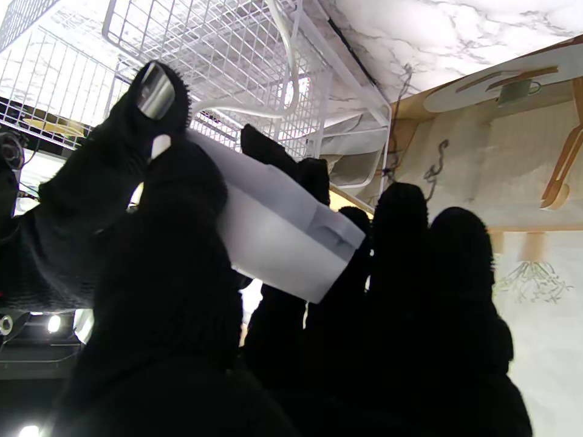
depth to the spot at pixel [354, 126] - 38 inches
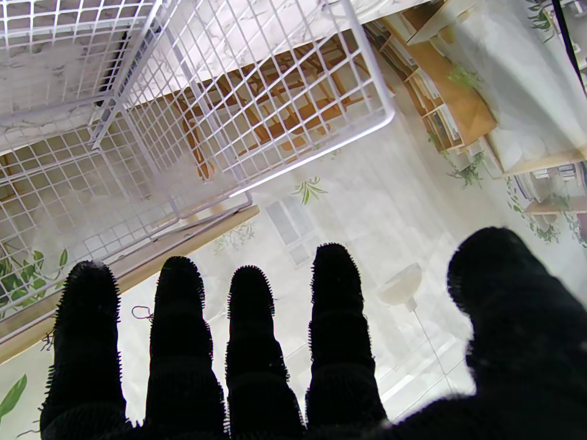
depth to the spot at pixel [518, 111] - 45 inches
